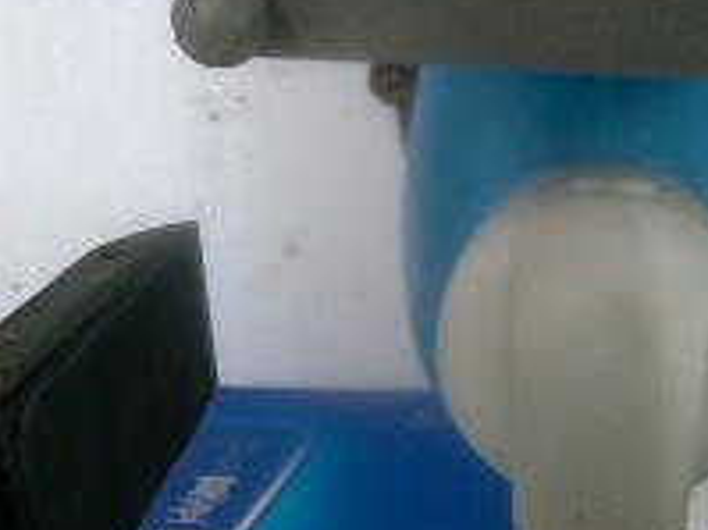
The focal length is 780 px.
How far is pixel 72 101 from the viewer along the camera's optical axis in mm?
405

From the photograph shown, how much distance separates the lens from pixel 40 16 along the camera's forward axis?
39.5 centimetres

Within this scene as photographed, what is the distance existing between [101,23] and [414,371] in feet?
0.763

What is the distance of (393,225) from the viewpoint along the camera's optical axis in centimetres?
38.5

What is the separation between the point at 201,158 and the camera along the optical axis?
39.8 centimetres

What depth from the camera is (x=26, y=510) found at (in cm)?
7.0

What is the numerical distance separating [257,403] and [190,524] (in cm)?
10.2

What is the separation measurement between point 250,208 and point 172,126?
5.6 cm

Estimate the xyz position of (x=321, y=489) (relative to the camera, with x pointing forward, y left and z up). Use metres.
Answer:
(0.328, 0.011, -0.091)

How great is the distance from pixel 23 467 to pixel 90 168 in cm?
36.6

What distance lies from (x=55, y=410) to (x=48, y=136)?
372mm

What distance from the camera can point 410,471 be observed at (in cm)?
33.5

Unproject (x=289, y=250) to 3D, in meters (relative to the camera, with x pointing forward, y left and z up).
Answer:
(0.401, 0.031, 0.008)

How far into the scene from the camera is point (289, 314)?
41.2 cm

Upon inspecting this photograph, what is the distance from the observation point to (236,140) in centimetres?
39.1

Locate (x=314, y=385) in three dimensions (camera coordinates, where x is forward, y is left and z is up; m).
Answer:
(0.420, 0.018, -0.063)

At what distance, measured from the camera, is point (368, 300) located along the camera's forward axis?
1.310 feet
